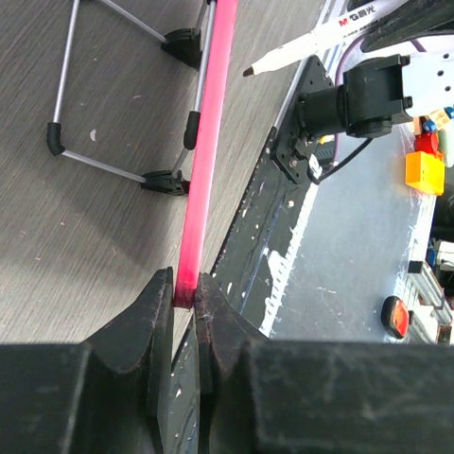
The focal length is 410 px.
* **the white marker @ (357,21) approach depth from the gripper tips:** 9 centimetres
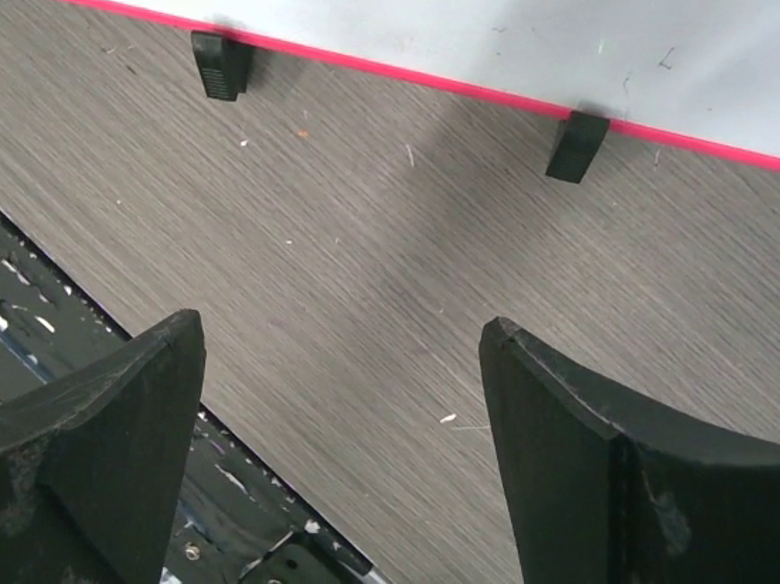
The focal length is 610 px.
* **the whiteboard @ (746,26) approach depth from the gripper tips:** 6 centimetres
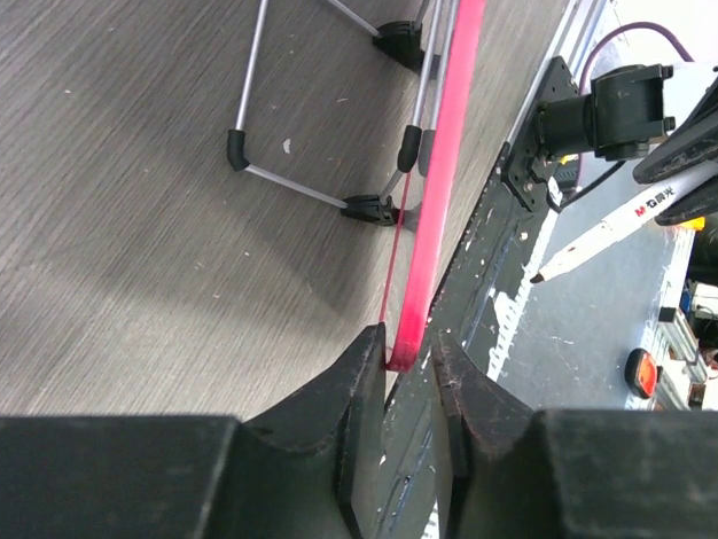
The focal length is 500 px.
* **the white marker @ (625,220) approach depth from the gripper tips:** 4 centimetres
